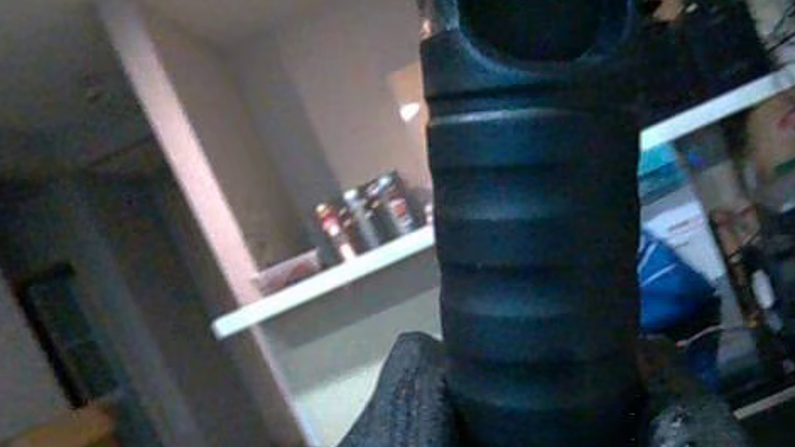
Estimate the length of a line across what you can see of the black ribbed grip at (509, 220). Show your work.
Actual size ≈ 2.1 cm
Endpoints: (436, 220), (637, 220)
Size in the image = 637 − 436 = 201 px
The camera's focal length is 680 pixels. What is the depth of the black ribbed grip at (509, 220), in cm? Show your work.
Distance = focal length × actual size / size in the image = 680 × 2.1 / 201 = 7.1 cm
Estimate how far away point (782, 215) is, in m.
0.923
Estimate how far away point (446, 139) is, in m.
0.070
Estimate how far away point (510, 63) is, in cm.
6.5
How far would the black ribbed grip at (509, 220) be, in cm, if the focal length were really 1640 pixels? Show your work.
Distance = focal length × actual size / size in the image = 1640 × 2.1 / 201 = 17.1 cm
